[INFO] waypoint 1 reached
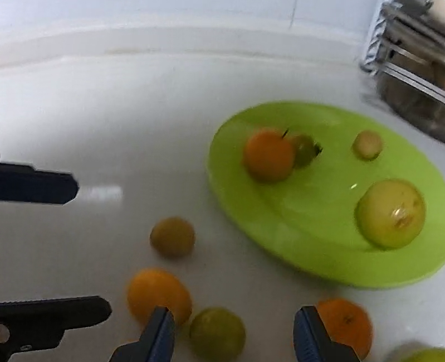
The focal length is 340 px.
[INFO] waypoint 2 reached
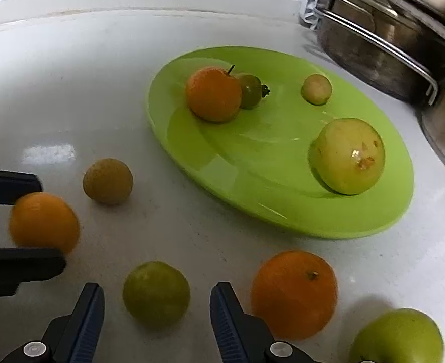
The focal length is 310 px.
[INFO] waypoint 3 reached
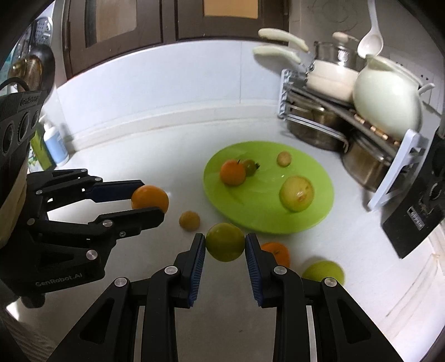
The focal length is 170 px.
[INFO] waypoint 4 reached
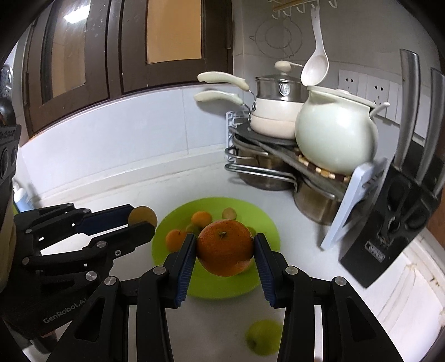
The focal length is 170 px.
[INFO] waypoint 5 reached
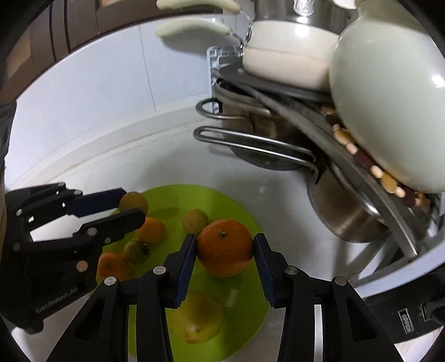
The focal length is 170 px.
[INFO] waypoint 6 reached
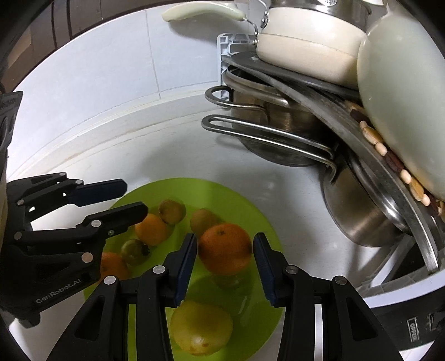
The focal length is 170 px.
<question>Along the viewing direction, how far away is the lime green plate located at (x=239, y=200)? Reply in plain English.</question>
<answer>Estimated at 0.184 m.</answer>
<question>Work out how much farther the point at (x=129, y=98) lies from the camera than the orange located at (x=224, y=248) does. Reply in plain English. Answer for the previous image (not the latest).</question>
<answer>Depth difference is 0.167 m.</answer>
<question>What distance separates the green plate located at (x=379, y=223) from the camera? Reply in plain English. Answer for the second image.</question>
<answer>About 0.174 m.</answer>
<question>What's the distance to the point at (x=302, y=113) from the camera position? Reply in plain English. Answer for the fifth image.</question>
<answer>That's 0.136 m.</answer>
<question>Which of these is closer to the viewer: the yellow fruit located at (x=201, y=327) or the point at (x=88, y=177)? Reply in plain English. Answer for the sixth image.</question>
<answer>The yellow fruit located at (x=201, y=327) is closer.</answer>
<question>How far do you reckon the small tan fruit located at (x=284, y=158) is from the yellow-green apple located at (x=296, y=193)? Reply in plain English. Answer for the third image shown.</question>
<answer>I'd say 0.111 m.</answer>
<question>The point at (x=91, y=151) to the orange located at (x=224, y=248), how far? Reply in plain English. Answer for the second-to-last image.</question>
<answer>Around 0.376 m.</answer>
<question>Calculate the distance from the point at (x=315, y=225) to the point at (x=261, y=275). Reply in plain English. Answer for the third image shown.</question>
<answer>About 0.163 m.</answer>
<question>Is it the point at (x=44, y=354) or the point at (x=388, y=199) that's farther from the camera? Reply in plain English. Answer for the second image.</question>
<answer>Probably the point at (x=388, y=199).</answer>
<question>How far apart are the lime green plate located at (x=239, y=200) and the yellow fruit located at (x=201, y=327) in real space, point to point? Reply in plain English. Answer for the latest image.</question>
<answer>approx 0.130 m</answer>
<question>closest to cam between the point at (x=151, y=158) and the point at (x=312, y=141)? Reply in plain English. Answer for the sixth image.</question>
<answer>The point at (x=312, y=141), it seems.</answer>
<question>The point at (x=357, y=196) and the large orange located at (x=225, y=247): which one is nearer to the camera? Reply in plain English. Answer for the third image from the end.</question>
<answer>I'd say the large orange located at (x=225, y=247).</answer>
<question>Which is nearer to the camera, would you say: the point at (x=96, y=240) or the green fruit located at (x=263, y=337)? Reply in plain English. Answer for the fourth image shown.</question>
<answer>the point at (x=96, y=240)</answer>
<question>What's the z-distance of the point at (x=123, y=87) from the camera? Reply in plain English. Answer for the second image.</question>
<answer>Maybe 0.250 m.</answer>
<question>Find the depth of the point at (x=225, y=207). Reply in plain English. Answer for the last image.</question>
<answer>Depth: 0.184 m.</answer>
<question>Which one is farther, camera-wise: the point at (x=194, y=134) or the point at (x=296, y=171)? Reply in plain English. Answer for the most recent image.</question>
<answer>Probably the point at (x=194, y=134).</answer>
